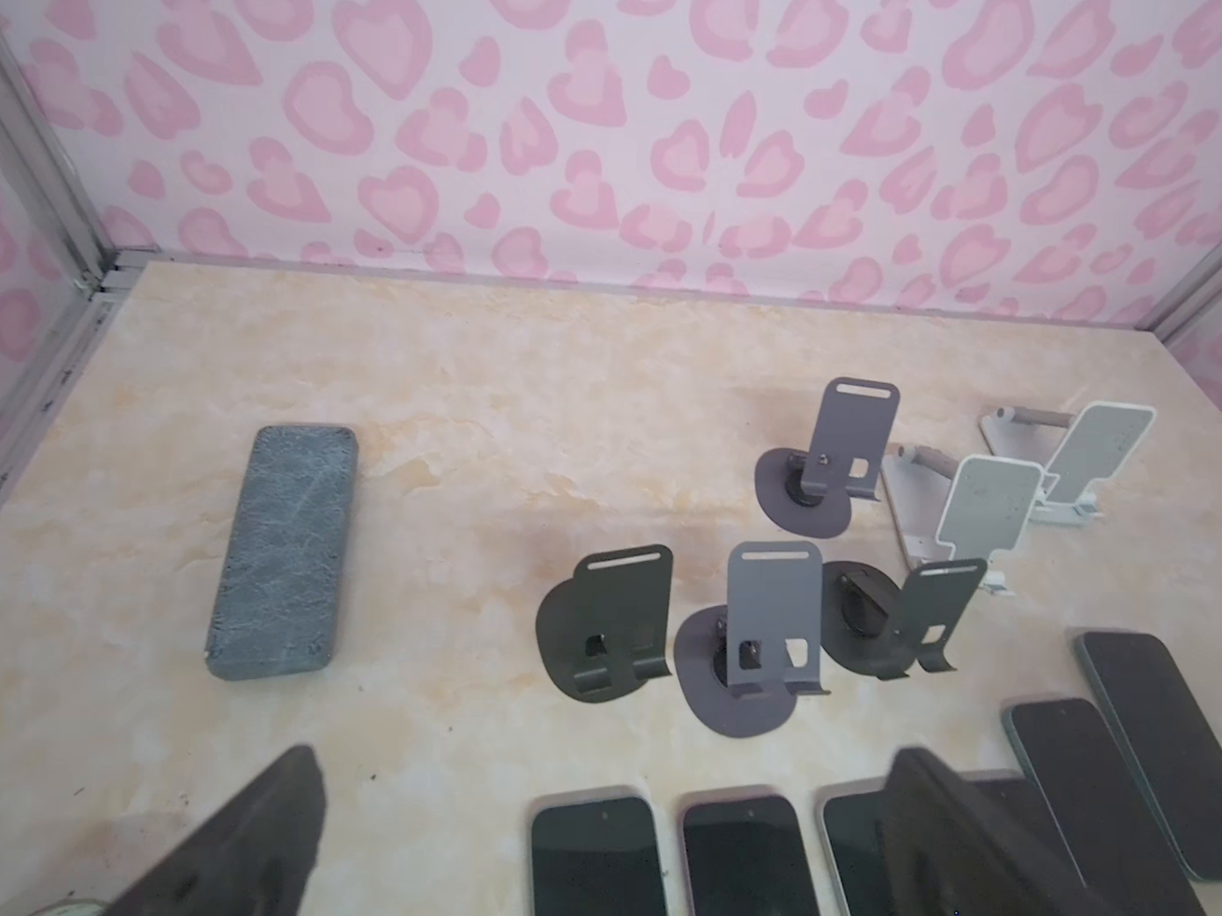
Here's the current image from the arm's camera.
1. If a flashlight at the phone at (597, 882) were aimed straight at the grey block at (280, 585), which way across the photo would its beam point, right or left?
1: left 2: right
1
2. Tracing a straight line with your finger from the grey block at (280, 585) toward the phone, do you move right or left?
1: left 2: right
2
